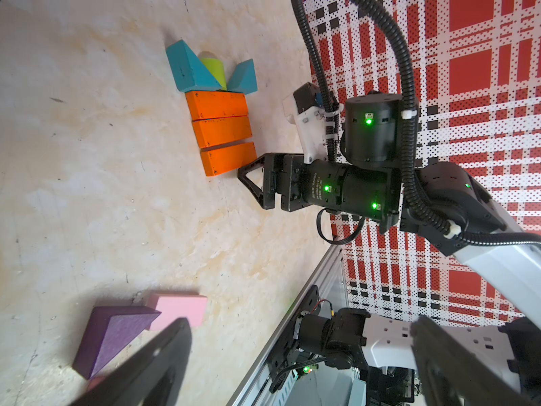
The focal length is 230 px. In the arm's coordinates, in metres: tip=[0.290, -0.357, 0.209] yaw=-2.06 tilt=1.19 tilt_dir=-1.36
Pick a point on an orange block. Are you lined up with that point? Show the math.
Orange block: at (210, 105)
Spot straight below the gripper: (91, 289)
Offset right in the image ≈ 0.081 m
Offset up in the image ≈ 0.186 m
Image right, in the arm's axes = (cos(yaw), sin(yaw)) = (cos(-2.06), sin(-2.06)) = (-0.470, -0.883)
Image up, in the arm's axes = (-sin(yaw), cos(yaw)) = (0.883, -0.470)
Move = offset right × image right + offset up × image up = 0.081 × (-0.470, -0.883) + 0.186 × (0.883, -0.470) = (0.126, -0.159) m
New position = tip + move = (0.290, -0.357) + (0.126, -0.159) = (0.416, -0.516) m
Length of the move = √(0.126² + (-0.159)²) = 0.203 m
Lined up (within 0.02 m)? 0.203 ≥ 0.02, so no
